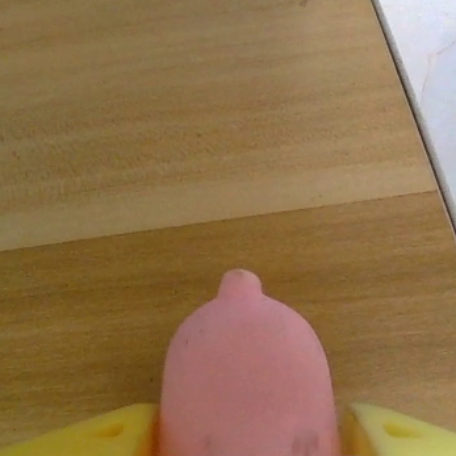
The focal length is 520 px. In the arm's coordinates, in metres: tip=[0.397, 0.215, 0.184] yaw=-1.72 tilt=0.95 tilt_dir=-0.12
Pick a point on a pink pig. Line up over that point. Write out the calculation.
Pink pig: pixel (247, 396)
Where the gripper would land: (254, 429)
Gap right in the image ≈ 0.000 m
Gap up in the image ≈ 0.002 m
Image right, in the arm's axes = (cos(yaw), sin(yaw)) = (cos(-1.72), sin(-1.72)) = (-0.149, -0.989)
Image up, in the arm's axes = (-sin(yaw), cos(yaw)) = (0.989, -0.149)
Move = gap right × image right + gap up × image up = 0.000 × (-0.149, -0.989) + 0.002 × (0.989, -0.149) = (0.002, 0.000) m
New position = tip + move = (0.397, 0.215) + (0.002, 0.000) = (0.399, 0.215) m
Distance to move = √(0.002² + 0.000²) = 0.002 m
Lined up before the move (within 0.02 m)? 0.002 < 0.02, so yes
